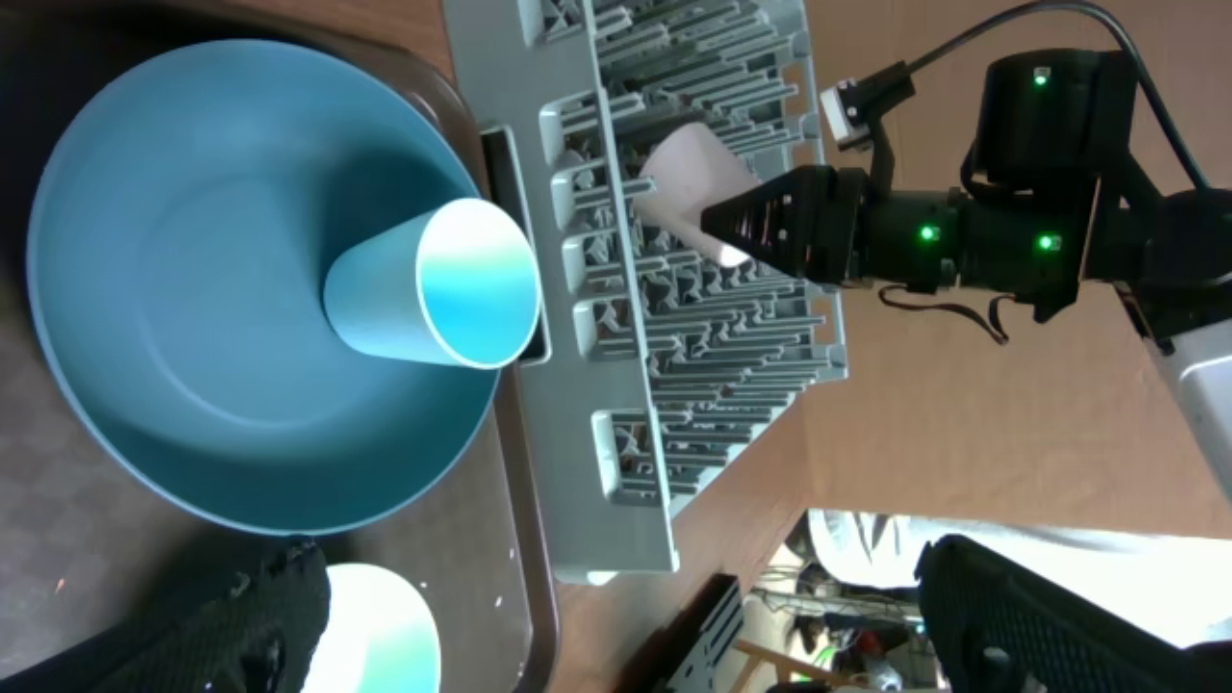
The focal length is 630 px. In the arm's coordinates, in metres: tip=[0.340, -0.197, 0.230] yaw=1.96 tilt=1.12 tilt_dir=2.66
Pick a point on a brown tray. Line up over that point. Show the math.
Brown tray: pixel (104, 547)
Where the gripper would land: (53, 493)
Error right in the image ≈ 0.018 m
Error up in the image ≈ -0.020 m
Image right, in the arm's axes = (cos(yaw), sin(yaw)) = (cos(1.96), sin(1.96)) = (-0.379, 0.925)
Image up, in the arm's axes = (-sin(yaw), cos(yaw)) = (-0.925, -0.379)
Move = error right × image right + error up × image up = 0.018 × (-0.379, 0.925) + (-0.020) × (-0.925, -0.379) = (0.012, 0.024) m
Target = tip + move = (0.340, -0.197) + (0.012, 0.024) = (0.352, -0.173) m
Length of the move = √(0.012² + 0.024²) = 0.027 m
Lined up to begin with (within 0.02 m)? 0.027 ≥ 0.02, so no
